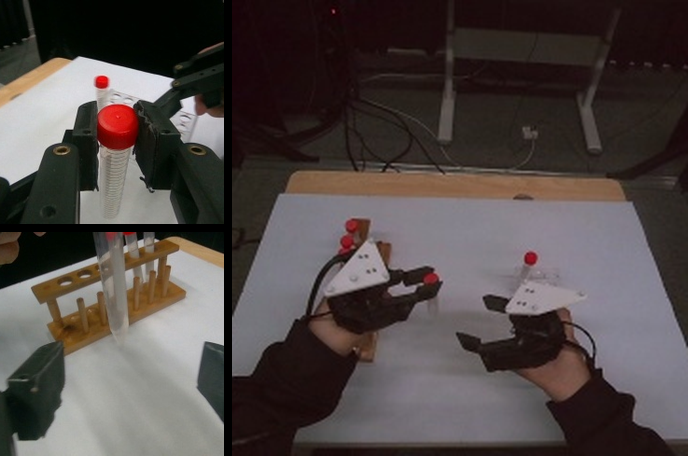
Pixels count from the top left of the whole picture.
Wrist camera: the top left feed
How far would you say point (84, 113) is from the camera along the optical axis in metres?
0.09

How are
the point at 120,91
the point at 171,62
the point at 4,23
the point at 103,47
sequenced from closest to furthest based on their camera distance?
the point at 120,91, the point at 171,62, the point at 103,47, the point at 4,23

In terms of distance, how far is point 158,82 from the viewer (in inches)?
21.07

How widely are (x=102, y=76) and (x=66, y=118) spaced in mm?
158

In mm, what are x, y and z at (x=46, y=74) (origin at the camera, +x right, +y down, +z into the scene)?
(-199, -111, 597)

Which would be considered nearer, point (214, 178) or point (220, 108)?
point (214, 178)

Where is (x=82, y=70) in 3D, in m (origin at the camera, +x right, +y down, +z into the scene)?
(-0.086, -0.120, 0.582)

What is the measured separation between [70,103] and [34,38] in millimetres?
2469

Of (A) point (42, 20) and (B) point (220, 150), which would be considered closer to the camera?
(B) point (220, 150)

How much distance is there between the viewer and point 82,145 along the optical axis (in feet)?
0.24

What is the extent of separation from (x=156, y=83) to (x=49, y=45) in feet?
3.91

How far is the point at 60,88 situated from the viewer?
506 millimetres

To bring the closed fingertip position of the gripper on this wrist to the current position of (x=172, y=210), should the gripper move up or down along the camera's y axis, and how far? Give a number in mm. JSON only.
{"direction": "down", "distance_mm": 124}

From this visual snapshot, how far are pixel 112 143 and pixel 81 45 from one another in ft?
4.62

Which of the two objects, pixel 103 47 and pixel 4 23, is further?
pixel 4 23

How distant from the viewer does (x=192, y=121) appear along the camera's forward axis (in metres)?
0.31

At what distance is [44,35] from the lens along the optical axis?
1.42 meters

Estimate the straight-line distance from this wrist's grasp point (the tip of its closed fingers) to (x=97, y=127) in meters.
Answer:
0.03

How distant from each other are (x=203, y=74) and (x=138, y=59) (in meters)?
0.99

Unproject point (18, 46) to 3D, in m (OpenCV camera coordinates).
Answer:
(-1.119, -0.792, 2.358)

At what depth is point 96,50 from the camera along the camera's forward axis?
4.351 ft

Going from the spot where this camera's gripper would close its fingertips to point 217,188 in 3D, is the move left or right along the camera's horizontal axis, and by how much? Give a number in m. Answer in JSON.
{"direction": "right", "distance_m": 0.026}

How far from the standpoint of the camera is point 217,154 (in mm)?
355

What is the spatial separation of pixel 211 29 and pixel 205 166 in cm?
95.4

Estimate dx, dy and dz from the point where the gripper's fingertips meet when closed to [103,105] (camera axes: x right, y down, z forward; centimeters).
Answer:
(-1.5, -1.7, 20.5)

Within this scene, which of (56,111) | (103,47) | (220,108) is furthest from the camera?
(103,47)

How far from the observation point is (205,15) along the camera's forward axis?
848mm
